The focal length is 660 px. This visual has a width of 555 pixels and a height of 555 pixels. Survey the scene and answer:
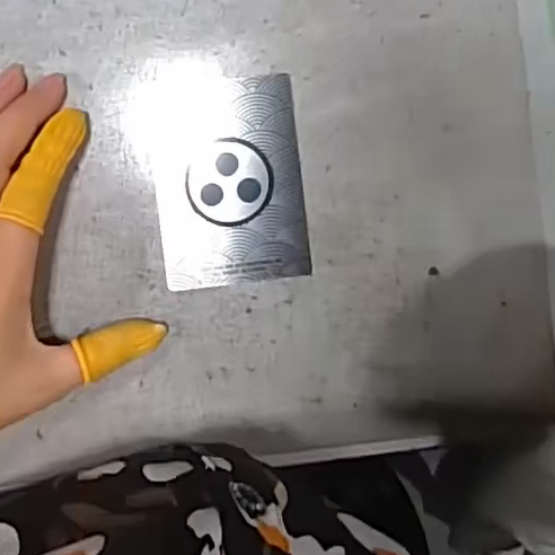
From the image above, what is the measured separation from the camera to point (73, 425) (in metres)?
0.304

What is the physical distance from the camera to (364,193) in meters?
0.288

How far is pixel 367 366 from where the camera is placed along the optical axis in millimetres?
301

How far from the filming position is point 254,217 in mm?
288

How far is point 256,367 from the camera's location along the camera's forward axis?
0.988ft

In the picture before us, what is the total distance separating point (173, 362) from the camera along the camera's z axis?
299 millimetres

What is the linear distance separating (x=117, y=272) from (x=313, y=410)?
0.102 metres

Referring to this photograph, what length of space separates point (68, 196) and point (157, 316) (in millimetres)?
64

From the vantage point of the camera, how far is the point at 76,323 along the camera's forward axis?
11.55 inches

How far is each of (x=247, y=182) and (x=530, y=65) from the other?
5.19 inches

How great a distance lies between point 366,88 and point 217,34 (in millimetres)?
69

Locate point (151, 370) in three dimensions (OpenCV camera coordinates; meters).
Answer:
(-0.054, 0.038, 0.299)

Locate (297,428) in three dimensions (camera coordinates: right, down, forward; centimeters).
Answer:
(0.8, 6.1, 30.6)

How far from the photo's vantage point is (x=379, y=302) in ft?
0.971

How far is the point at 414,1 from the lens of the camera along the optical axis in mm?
271

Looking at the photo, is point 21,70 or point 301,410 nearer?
point 21,70

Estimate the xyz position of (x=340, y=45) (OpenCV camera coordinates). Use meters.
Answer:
(0.027, -0.099, 0.273)

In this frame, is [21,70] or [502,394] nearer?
[21,70]

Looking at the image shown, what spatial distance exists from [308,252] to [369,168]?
1.76 inches

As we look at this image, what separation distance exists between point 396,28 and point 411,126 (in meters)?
0.043
